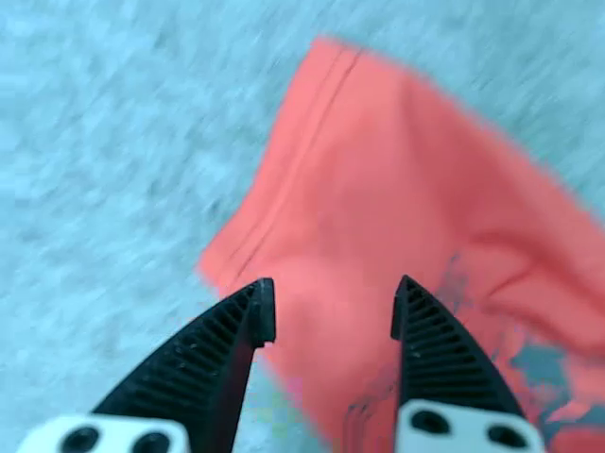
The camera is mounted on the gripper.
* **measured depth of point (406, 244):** 174 mm
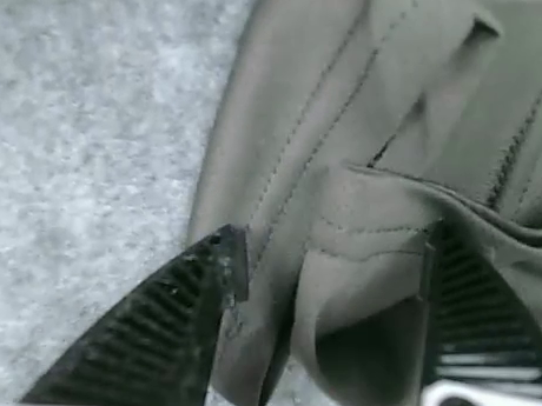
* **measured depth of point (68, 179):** 127 mm
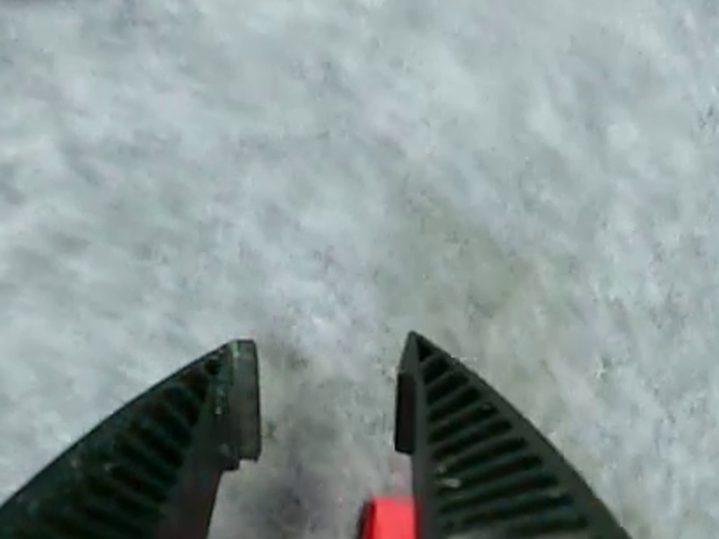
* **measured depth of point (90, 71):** 122 mm
